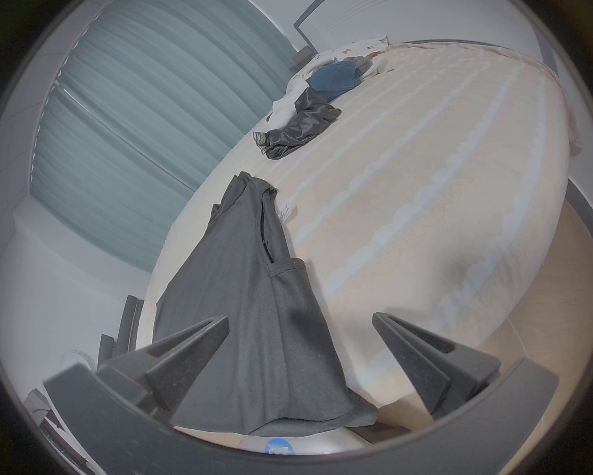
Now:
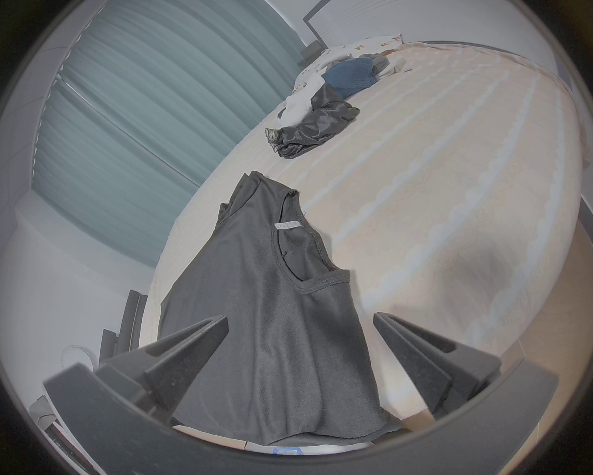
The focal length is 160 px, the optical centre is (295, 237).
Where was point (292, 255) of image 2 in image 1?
[273, 247]
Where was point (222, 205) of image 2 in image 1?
[215, 206]
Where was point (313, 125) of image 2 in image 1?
[296, 126]
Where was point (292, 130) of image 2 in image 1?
[277, 132]
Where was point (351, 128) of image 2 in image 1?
[332, 127]
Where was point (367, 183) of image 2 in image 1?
[342, 175]
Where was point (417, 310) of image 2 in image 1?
[384, 287]
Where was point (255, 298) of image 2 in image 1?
[239, 286]
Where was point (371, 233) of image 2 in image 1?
[342, 219]
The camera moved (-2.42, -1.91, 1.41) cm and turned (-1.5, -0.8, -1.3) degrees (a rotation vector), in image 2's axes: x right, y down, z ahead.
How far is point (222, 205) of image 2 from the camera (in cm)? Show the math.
Same point in image 1: (215, 206)
Lens distortion: too large to triangulate
Depth by eye ≈ 42.6 cm
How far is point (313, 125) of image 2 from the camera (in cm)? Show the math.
Same point in image 1: (296, 126)
Lens distortion: too large to triangulate
Depth by eye ≈ 29.2 cm
